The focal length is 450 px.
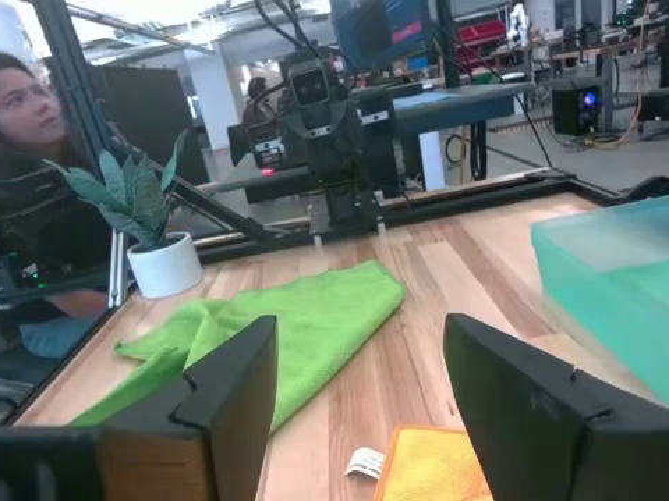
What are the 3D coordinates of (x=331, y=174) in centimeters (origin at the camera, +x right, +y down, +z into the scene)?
(-0.6, -11.9, 71.6)

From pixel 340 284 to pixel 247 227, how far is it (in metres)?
0.264

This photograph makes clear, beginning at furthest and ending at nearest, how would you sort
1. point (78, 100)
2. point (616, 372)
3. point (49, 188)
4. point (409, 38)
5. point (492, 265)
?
point (409, 38) → point (49, 188) → point (78, 100) → point (492, 265) → point (616, 372)

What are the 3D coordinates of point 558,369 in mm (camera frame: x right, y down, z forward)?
(37, 20, 76)

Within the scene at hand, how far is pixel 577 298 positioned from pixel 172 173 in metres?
0.531

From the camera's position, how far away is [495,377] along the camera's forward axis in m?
0.083

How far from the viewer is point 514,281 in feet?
1.642

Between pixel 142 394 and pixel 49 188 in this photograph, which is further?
pixel 49 188

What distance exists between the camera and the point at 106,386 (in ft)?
1.509

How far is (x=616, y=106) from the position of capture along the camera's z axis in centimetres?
406.8

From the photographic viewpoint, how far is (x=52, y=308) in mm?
784

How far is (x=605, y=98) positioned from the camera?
155.75 inches

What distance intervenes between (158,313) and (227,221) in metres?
0.206

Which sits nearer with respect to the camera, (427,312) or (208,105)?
(427,312)

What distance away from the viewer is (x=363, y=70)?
123.4cm

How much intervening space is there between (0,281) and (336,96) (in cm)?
65.9

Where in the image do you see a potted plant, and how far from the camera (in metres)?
[149,228], 0.652 metres

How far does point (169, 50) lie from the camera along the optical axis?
12.624 ft
